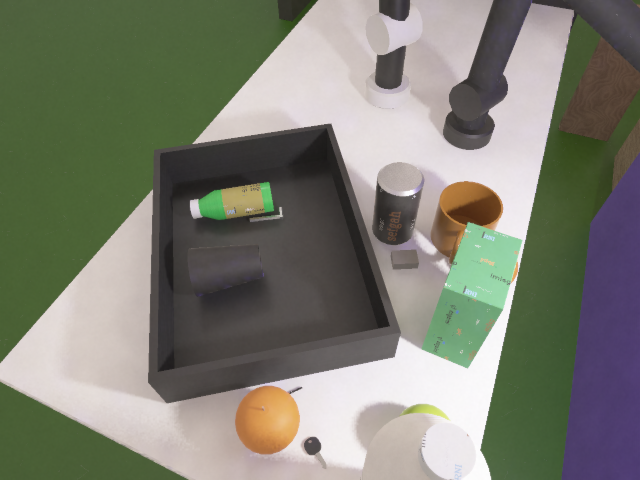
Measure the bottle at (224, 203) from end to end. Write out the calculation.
Physical size ≈ 12.8 cm
Opposite edges: (191, 209), (271, 196)
Size in pixels = √((271 - 191)² + (209 - 196)²) = 81 px
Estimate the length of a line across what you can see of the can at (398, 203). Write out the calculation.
Physical size ≈ 6.2 cm
Opposite edges: (375, 200), (418, 206)
Size in pixels = √((418 - 375)² + (206 - 200)²) = 43 px
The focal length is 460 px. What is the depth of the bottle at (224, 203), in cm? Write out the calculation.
Distance = focal length · physical size / size in pixels = 460 · 12.8 / 81 = 72.7 cm
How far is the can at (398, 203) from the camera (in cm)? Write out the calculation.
Distance = focal length · physical size / size in pixels = 460 · 6.2 / 43 = 66.3 cm
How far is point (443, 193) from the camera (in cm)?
68.7
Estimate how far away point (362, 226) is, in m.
0.660
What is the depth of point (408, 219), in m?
0.680
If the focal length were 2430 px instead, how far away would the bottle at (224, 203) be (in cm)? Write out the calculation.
Distance = focal length · physical size / size in pixels = 2430 · 12.8 / 81 = 384.0 cm
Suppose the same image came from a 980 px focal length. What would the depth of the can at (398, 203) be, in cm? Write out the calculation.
Distance = focal length · physical size / size in pixels = 980 · 6.2 / 43 = 141.3 cm
